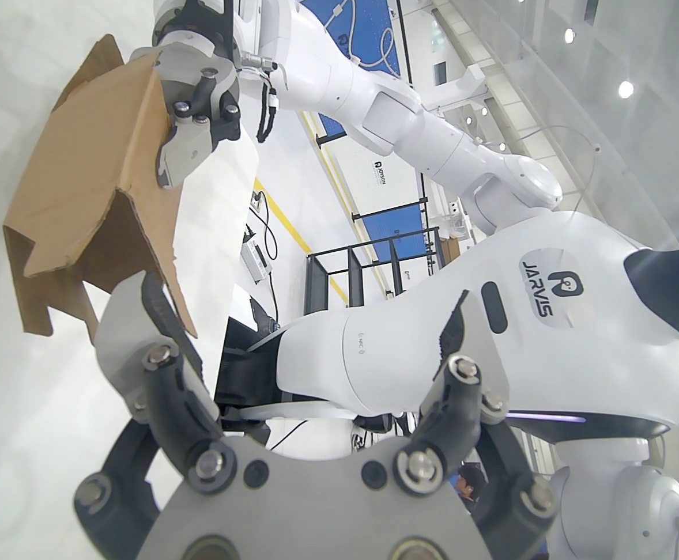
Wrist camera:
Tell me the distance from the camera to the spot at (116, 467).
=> I'd say 6.4 cm.
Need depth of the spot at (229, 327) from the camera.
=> Close to 82.5 cm.
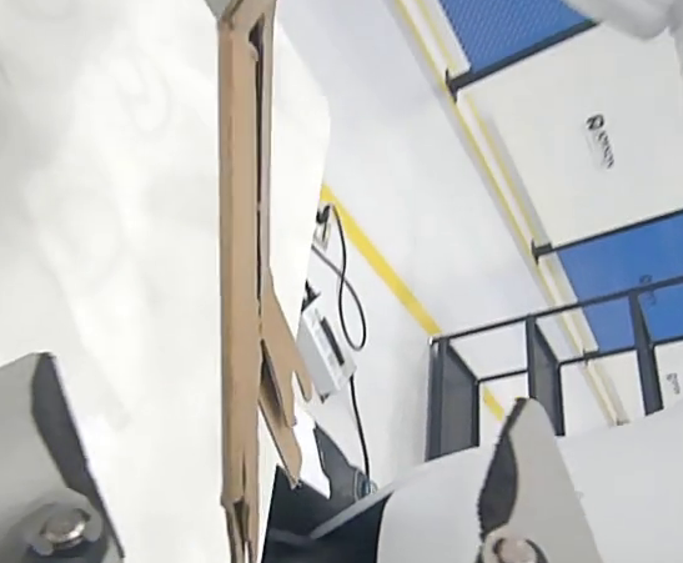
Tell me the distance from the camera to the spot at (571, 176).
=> I'd say 391.0 cm.
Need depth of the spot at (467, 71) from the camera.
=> Close to 347.3 cm.
